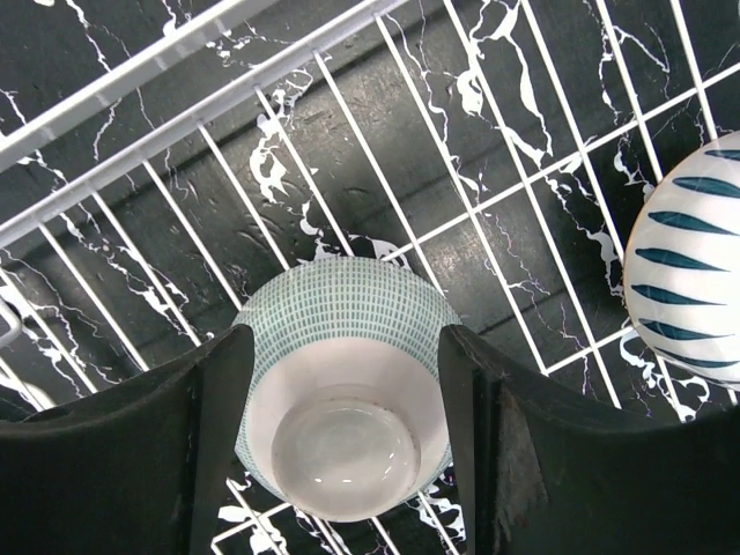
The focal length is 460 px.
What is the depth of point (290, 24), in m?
0.208
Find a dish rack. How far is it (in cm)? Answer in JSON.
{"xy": [186, 39], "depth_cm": 11.3}
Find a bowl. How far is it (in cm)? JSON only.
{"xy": [342, 436], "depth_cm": 14.9}
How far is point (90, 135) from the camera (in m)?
0.217
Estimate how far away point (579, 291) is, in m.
0.247
